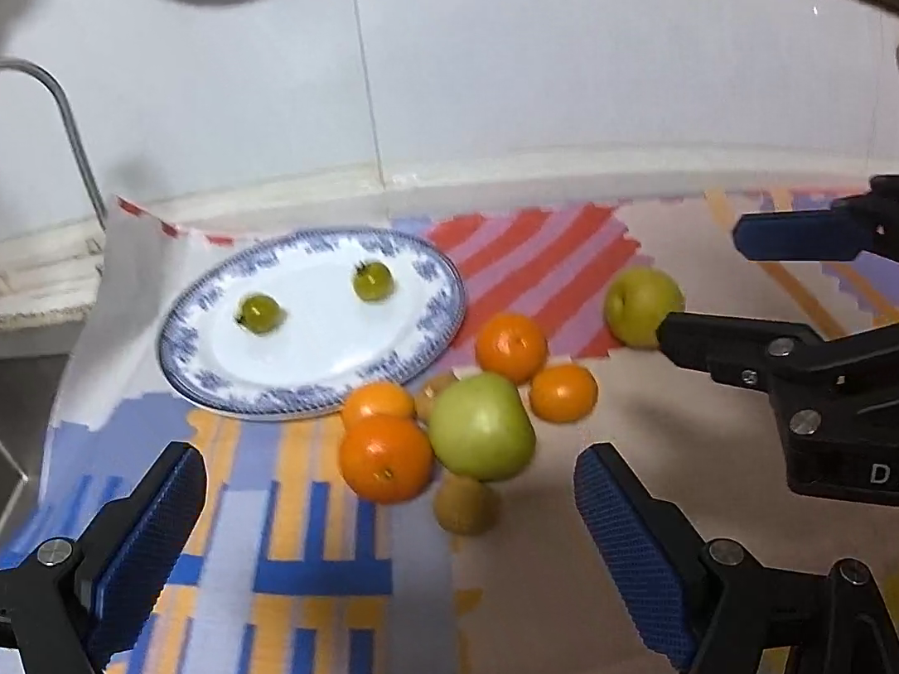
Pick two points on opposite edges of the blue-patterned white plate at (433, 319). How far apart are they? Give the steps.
Actual size ~ 21.5 cm
Edges: (158, 365), (462, 281)
Apparent size = sqrt((462 - 158)**2 + (365 - 281)**2) = 315 px
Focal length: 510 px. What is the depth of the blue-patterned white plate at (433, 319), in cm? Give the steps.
Distance from the camera = focal length * actual size / apparent size = 510 * 21.5 / 315 = 34.8 cm
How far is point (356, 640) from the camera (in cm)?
17.0
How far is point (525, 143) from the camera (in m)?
0.420
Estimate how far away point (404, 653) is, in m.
0.164
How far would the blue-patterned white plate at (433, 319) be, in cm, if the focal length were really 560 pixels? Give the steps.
Distance from the camera = focal length * actual size / apparent size = 560 * 21.5 / 315 = 38.2 cm
